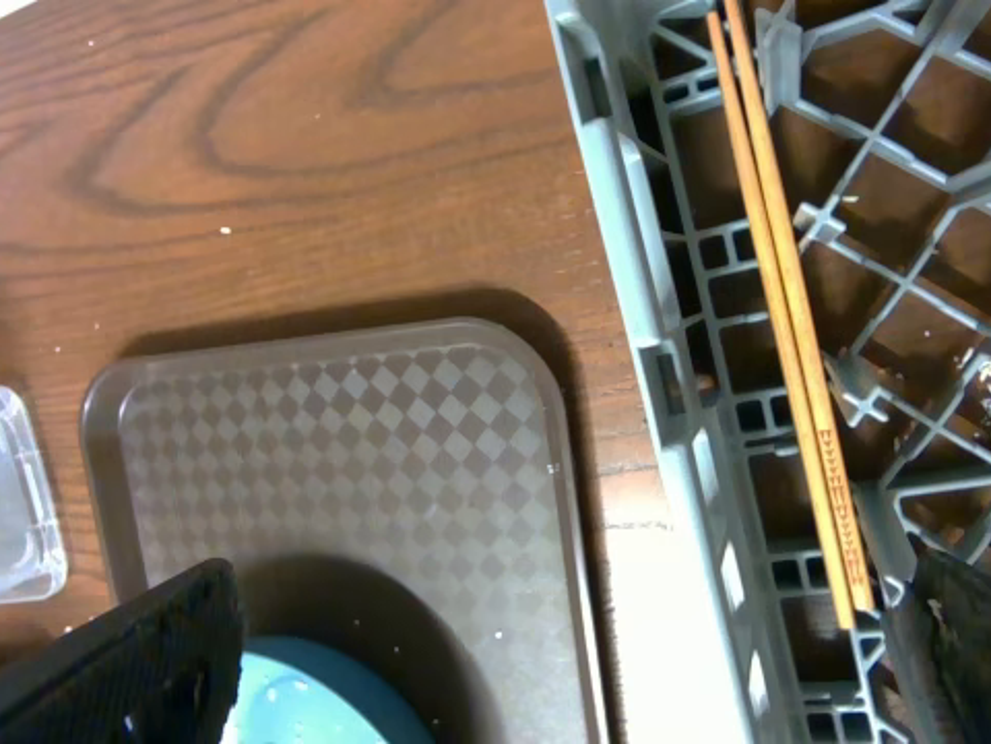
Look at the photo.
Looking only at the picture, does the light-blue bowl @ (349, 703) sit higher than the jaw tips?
No.
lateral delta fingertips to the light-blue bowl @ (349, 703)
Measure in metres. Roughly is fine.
Left 0.10 metres.
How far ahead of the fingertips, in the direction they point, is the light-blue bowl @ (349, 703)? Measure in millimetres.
143 millimetres.
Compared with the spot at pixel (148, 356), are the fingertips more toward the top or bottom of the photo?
Bottom.
